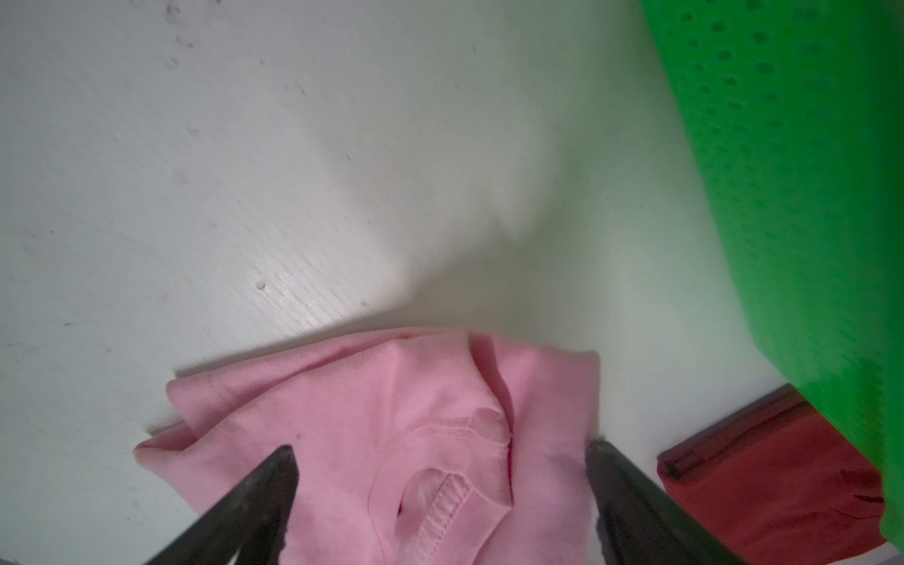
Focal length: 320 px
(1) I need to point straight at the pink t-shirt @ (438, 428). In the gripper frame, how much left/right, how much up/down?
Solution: The alignment correction needed for the pink t-shirt @ (438, 428) in gripper coordinates is 4 millimetres left and 43 millimetres down.
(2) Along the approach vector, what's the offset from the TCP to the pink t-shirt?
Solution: For the fingertips to be even with the pink t-shirt, the arm must advance 45 millimetres.
